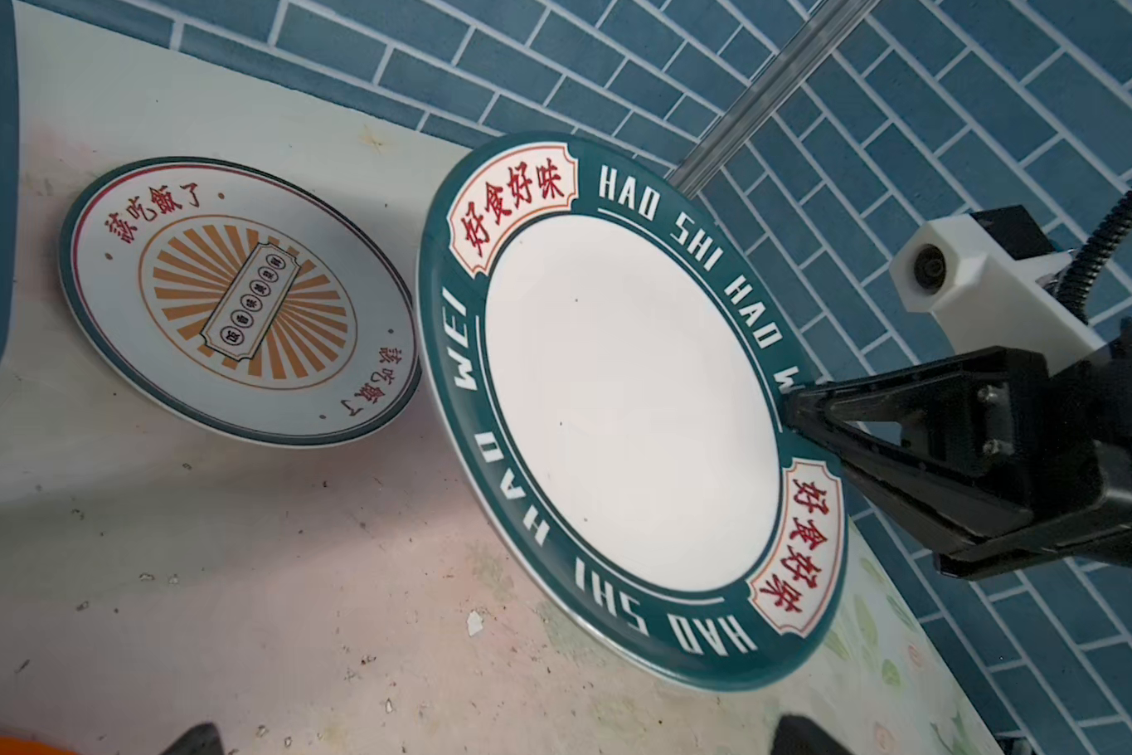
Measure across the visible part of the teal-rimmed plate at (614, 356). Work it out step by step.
Real size ≈ 16.7 cm
Edges: (500, 141), (770, 681)
Size in pixels = √((770 − 500)² + (681 − 141)²) = 604 px
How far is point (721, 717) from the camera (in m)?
0.355
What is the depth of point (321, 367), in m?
0.312
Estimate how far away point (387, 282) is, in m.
0.370
